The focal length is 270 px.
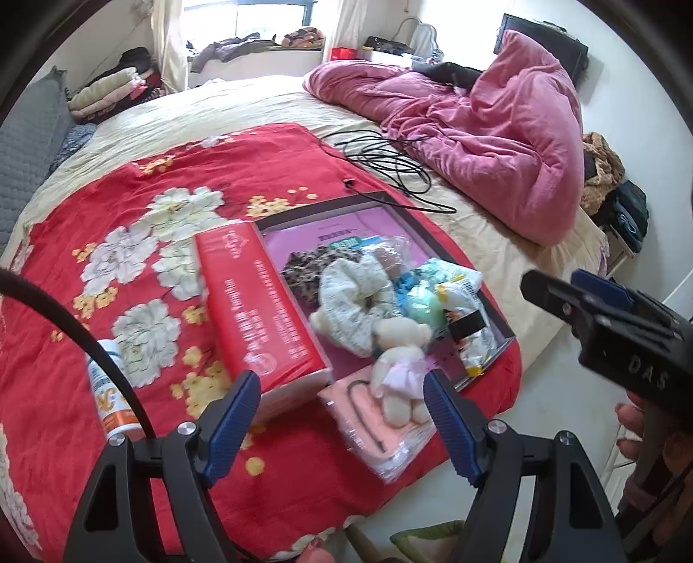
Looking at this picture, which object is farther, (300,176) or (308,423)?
(300,176)

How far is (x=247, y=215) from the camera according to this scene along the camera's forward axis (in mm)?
385

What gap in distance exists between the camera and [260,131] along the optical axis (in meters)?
0.561

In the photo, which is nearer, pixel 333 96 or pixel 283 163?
pixel 283 163

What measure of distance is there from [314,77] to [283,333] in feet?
3.495

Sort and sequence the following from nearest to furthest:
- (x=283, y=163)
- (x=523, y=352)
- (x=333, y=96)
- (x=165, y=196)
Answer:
1. (x=523, y=352)
2. (x=165, y=196)
3. (x=283, y=163)
4. (x=333, y=96)

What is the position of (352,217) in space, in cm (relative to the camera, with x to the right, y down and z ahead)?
(1.3, -13.2, 39.6)

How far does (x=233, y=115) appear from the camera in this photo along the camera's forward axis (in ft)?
2.229

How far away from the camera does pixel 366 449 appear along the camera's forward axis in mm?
172

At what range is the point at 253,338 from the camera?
187 mm

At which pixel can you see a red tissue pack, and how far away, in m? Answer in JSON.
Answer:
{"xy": [256, 307], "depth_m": 0.202}

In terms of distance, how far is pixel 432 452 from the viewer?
0.794 feet

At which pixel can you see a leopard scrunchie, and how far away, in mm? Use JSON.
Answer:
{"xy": [307, 269], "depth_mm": 296}

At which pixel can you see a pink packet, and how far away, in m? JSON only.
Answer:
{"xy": [381, 428], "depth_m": 0.194}

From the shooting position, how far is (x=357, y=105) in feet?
2.422

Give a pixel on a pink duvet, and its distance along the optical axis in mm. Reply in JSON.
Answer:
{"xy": [497, 143], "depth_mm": 420}

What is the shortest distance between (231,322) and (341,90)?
3.172 ft

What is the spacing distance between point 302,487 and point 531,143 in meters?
0.648

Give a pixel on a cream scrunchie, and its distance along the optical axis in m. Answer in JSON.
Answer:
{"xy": [355, 298], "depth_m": 0.249}

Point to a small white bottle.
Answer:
(110, 389)

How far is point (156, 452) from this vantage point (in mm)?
64

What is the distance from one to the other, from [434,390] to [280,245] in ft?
0.961

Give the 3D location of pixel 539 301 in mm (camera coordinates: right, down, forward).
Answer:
(105, -1, 115)
